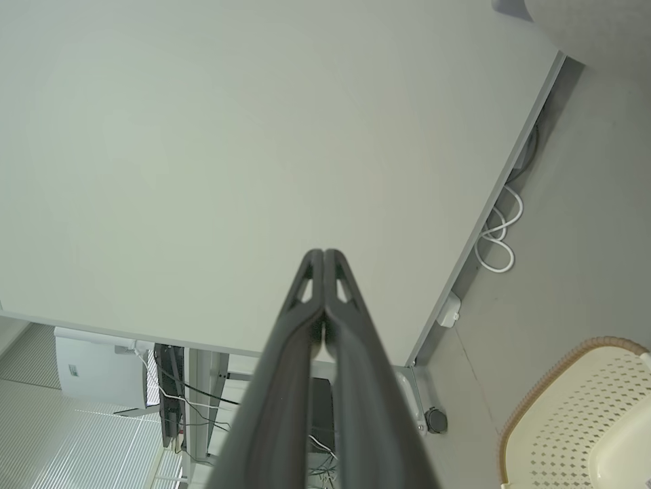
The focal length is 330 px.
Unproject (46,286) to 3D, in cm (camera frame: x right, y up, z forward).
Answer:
(-72.8, -11.1, 84.4)

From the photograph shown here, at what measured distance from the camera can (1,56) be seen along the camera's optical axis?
1.865 feet

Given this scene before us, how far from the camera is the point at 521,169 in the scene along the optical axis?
771mm

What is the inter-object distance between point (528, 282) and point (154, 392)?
1.324m

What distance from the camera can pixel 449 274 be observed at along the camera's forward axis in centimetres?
85.7

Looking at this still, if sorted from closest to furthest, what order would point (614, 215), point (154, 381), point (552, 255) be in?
1. point (614, 215)
2. point (552, 255)
3. point (154, 381)

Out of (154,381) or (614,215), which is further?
(154,381)

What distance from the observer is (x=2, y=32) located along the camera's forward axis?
55.0 centimetres

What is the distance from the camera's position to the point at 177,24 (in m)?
0.564

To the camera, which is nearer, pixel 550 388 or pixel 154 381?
pixel 550 388

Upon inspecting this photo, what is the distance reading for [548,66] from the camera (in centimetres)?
61.6

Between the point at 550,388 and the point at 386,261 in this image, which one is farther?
the point at 386,261

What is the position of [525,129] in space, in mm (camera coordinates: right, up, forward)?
(415, 239, 674)

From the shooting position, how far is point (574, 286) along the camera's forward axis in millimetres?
582

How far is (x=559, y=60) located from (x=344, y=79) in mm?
416

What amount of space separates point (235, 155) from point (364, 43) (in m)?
0.328

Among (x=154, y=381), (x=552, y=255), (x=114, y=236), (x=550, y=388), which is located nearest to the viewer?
(x=550, y=388)

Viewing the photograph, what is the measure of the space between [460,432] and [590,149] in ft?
2.336

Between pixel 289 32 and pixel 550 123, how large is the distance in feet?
1.912

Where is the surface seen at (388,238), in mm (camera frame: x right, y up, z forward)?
(151, 16, 797)

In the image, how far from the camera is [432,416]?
89.9 centimetres

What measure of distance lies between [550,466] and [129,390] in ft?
4.301

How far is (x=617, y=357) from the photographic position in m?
0.371
